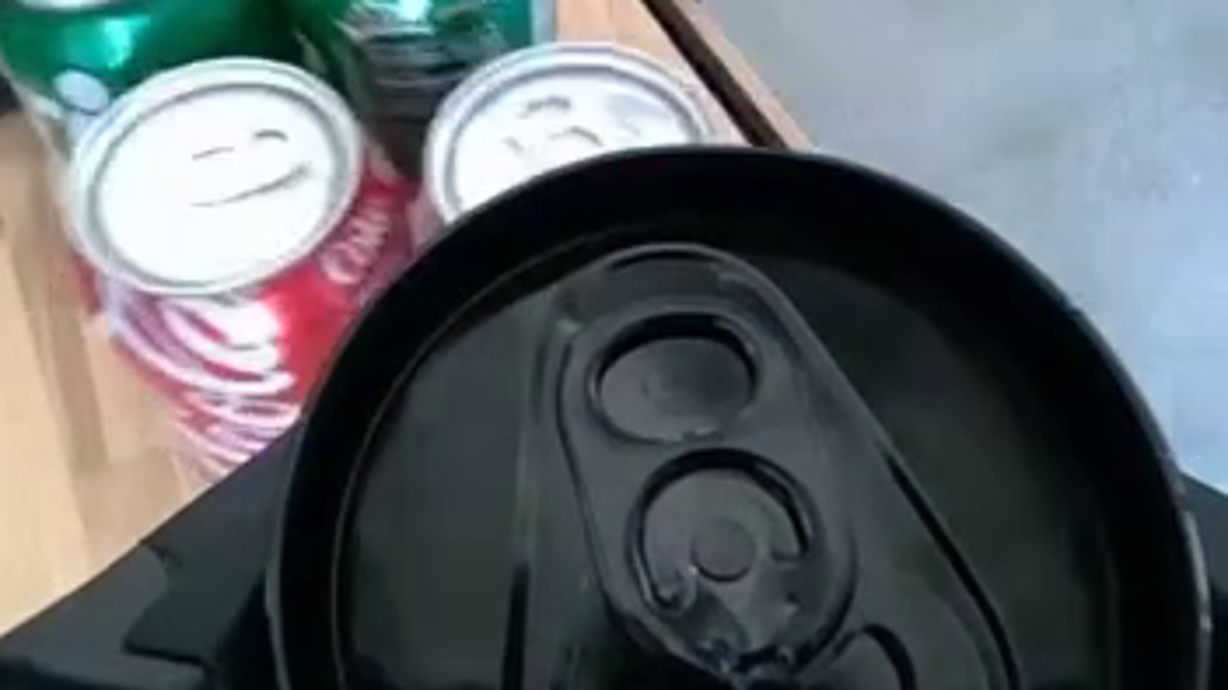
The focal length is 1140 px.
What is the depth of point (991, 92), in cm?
161.2
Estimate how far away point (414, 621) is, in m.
0.08
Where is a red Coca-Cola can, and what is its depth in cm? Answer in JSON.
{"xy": [232, 187], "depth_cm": 21.1}
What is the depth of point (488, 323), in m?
0.09
